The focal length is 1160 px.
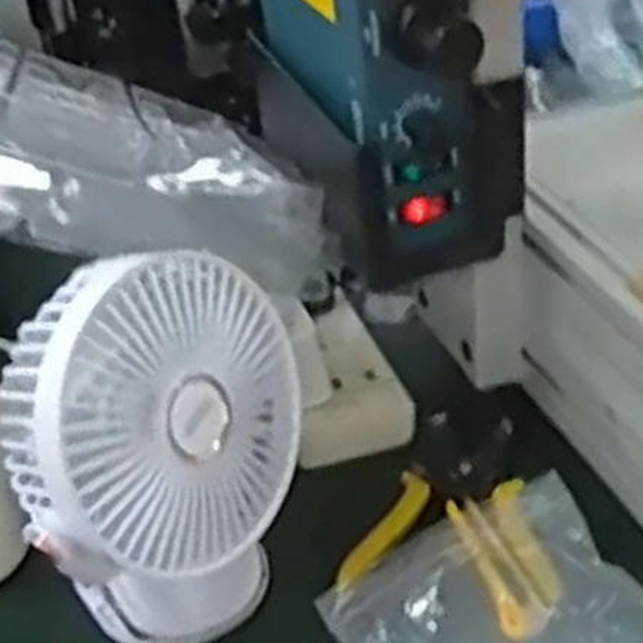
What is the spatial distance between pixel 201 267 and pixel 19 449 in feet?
0.37

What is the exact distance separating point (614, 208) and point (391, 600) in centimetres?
25.0

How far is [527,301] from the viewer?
66.8cm

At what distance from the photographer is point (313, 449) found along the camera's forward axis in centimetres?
70.1

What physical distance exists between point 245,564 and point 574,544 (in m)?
0.17

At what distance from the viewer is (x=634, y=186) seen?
2.167ft

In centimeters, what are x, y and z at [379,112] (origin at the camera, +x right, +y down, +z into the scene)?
(2.9, -10.0, 57.2)

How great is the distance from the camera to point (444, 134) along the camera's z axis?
588 mm

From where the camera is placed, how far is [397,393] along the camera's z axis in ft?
2.38

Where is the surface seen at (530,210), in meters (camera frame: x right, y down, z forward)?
(0.117, -0.061, 0.644)

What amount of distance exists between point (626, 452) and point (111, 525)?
262 mm

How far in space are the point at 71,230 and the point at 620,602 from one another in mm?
330

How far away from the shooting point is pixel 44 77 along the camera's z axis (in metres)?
0.79

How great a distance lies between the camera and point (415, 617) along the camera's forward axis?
0.58 m

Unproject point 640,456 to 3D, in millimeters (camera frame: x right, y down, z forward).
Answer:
(162, 68, 572)

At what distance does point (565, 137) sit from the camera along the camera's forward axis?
2.367 feet

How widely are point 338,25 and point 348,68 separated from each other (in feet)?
0.07

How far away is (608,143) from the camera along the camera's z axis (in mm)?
711
